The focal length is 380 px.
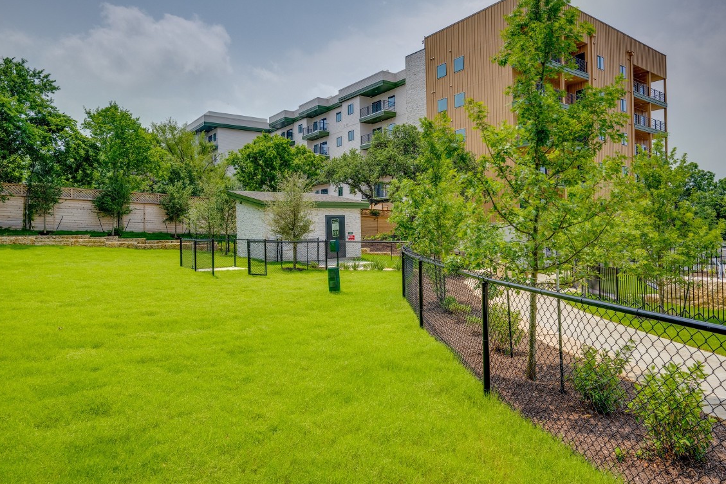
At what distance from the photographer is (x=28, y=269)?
46.6ft

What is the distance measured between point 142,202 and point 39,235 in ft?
24.9

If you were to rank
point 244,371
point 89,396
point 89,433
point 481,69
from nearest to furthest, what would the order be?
point 89,433, point 89,396, point 244,371, point 481,69

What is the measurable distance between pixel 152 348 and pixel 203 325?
57.3 inches

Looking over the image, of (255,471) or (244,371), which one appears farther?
(244,371)

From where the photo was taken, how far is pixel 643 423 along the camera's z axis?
3562 millimetres

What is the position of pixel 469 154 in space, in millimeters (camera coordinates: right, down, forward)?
(1568, -1282, 5613)

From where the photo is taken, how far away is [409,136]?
31.2 m

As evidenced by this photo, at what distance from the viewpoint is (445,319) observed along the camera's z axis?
23.6 ft

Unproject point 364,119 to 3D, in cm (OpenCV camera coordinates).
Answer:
(18, -1340, 4177)

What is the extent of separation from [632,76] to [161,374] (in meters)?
45.8

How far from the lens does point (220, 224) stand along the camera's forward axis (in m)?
24.8

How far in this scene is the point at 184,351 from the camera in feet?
19.8

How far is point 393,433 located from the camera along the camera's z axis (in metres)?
3.59

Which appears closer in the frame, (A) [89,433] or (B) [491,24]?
(A) [89,433]

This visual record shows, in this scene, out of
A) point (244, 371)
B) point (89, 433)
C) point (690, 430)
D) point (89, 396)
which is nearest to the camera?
point (690, 430)

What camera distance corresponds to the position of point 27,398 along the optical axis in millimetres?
4283

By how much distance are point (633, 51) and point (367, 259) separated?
33226 millimetres

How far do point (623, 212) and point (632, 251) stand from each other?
4.75ft

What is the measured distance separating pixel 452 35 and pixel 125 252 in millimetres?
29270

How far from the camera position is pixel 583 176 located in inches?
184

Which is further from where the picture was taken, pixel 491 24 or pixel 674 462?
pixel 491 24

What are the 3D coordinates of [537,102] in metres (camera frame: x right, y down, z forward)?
(2.12, -1.70, 4.63)
